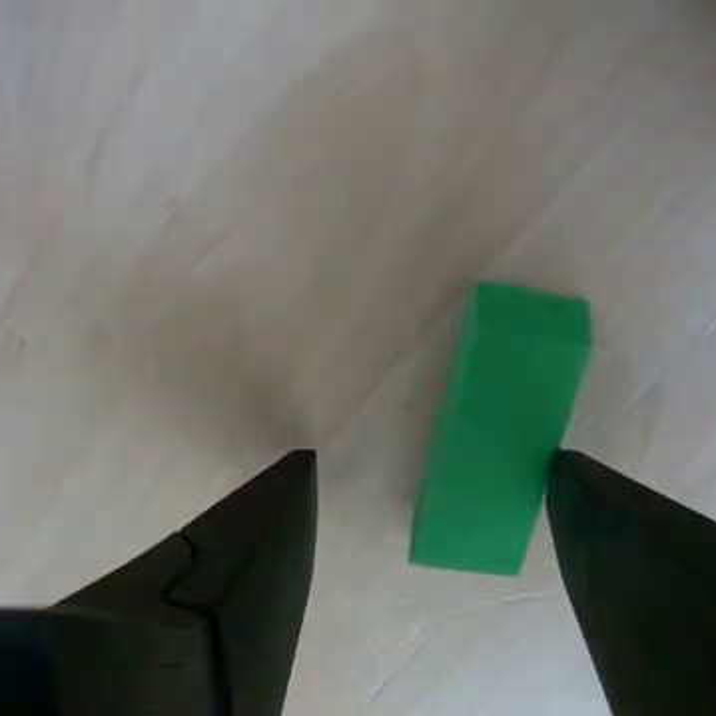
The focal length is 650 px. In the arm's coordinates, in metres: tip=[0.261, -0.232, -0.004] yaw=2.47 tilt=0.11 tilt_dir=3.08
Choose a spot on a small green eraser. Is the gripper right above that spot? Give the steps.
Small green eraser: pixel (501, 427)
Going straight down, the gripper lands at: (416, 478)
Gap right in the picture ≈ 0.013 m
Gap up in the picture ≈ 0.011 m
Picture right, in the arm's axes = (cos(yaw), sin(yaw)) = (cos(2.47), sin(2.47)) = (-0.783, 0.622)
Picture up, in the arm's axes = (-sin(yaw), cos(yaw)) = (-0.622, -0.783)
Move = gap right · picture right + gap up · picture up = 0.013 · (-0.783, 0.622) + 0.011 · (-0.622, -0.783) = (-0.017, -0.001) m
Target = tip + move = (0.261, -0.232) + (-0.017, -0.001) = (0.244, -0.233) m
Length of the move = √((-0.017)² + (-0.001)²) = 0.017 m
Lined up (within 0.02 m)? 0.017 < 0.02, so yes
